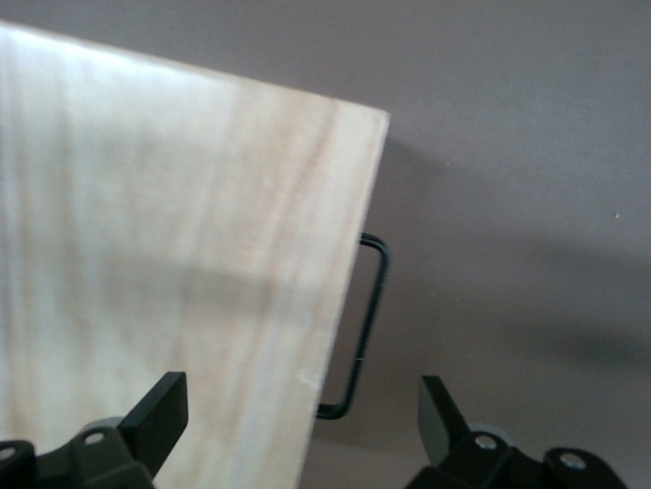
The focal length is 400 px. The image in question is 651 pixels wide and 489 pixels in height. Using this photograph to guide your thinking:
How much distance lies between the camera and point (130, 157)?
0.777 feet

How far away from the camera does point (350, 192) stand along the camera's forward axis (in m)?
0.241

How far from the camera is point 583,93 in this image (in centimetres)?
42.1

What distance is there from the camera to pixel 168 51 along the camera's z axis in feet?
1.365

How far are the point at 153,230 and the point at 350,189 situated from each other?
0.127 metres

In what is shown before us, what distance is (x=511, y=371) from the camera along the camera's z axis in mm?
507

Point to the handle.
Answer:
(368,326)

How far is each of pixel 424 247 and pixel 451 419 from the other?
14.23 inches

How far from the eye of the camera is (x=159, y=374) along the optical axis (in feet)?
0.903

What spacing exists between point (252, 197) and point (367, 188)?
7.1 centimetres

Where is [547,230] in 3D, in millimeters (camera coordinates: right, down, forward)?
(257, -21, 460)

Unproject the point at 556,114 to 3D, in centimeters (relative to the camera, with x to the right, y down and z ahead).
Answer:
(25.0, -14.7, 42.8)

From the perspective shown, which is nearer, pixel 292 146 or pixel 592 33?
pixel 292 146

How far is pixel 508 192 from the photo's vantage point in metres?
0.450

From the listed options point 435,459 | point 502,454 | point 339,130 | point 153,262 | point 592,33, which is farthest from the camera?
point 592,33

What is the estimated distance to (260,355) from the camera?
0.887 feet

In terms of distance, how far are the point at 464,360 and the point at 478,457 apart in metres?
0.437

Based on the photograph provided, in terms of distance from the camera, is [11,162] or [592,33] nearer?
[11,162]
